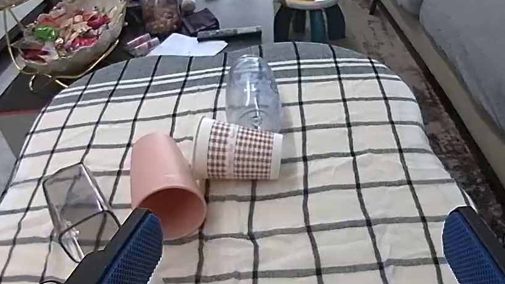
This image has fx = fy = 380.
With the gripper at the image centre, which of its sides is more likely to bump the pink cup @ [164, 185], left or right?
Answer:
Left.
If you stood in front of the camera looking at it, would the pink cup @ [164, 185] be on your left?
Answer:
No.
